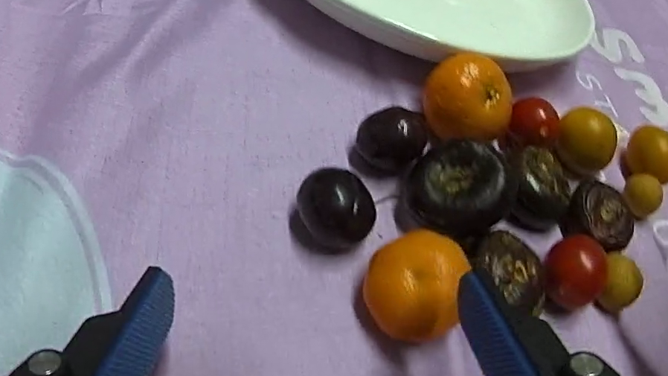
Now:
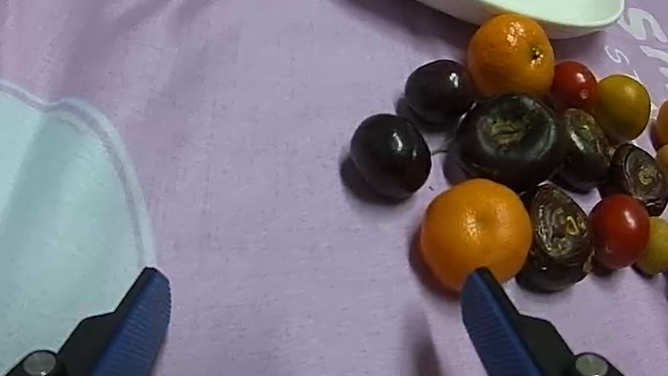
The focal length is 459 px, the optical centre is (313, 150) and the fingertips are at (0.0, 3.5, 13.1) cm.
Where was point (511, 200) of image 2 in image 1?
[453, 252]
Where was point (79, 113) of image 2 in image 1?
[43, 172]
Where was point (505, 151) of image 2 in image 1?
[452, 200]
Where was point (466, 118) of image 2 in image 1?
[416, 164]
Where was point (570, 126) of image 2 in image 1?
[525, 168]
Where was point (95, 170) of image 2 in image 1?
[56, 229]
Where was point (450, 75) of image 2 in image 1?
[398, 123]
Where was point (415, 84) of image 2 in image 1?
[366, 132]
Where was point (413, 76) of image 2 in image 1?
[364, 124]
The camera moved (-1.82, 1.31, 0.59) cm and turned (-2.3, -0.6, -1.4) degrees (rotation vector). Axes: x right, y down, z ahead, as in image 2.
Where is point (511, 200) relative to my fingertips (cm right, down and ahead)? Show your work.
Match in image 1: (453, 252)
Lens distortion: too large to triangulate
Depth ≈ 14.3 cm
Right of the camera ≈ 6.6 cm
Down from the camera ≈ 1.6 cm
Offset = (right, down, depth) − fingertips = (6.6, 1.6, 14.3) − (0.0, 3.5, 13.1) = (6.6, -1.9, 1.2) cm
Would the fingertips close on that exact spot? no
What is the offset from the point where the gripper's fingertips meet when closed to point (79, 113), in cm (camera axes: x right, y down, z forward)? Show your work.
Match in image 1: (43, 172)
Lens distortion: too large to triangulate
Depth ≈ 15.7 cm
Right of the camera ≈ -8.8 cm
Down from the camera ≈ -1.4 cm
Offset = (right, down, depth) − fingertips = (-8.8, -1.4, 15.7) − (0.0, 3.5, 13.1) = (-8.8, -4.9, 2.6) cm
Would the fingertips close on that exact spot? no
